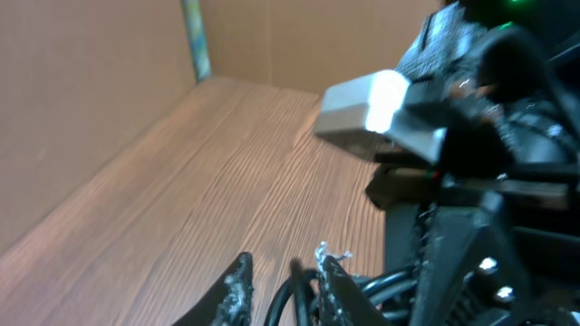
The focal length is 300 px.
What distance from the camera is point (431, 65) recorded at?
10.5cm

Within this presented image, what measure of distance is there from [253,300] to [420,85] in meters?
0.434

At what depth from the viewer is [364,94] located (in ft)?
0.356

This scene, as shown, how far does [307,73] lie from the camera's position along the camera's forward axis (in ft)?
2.779

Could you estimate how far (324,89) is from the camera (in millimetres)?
861

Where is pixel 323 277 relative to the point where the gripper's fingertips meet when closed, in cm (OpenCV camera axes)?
(1.1, -0.1, -1.0)

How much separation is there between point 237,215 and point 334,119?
474 mm

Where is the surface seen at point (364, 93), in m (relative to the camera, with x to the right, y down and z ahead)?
(0.027, -0.026, 0.109)

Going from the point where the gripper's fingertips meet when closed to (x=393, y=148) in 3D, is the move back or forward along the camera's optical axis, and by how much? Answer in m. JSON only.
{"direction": "forward", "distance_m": 0.023}

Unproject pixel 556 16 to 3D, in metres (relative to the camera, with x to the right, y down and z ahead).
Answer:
(0.119, -0.066, 0.131)

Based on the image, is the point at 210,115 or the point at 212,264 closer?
the point at 212,264

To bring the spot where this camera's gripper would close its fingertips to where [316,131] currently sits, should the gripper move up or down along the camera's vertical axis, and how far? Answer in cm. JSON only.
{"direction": "up", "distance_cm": 4.7}

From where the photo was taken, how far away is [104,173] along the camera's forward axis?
640 mm

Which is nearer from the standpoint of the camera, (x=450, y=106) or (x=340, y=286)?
(x=340, y=286)

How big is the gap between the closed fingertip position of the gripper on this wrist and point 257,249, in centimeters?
43.7

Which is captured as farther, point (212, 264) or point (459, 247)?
point (212, 264)

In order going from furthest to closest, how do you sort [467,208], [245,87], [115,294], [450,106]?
[245,87], [115,294], [467,208], [450,106]

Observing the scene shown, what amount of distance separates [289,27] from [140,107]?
0.430 metres

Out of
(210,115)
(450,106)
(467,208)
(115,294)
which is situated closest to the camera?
(450,106)

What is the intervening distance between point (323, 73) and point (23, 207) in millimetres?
726

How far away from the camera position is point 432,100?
95 mm

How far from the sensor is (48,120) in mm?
525

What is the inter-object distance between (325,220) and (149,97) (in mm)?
539

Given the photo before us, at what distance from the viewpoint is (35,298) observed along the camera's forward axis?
1.471ft

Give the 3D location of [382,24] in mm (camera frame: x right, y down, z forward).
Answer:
(217, -328, 693)

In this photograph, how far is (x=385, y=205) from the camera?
16.2cm

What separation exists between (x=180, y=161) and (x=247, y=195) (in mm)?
189
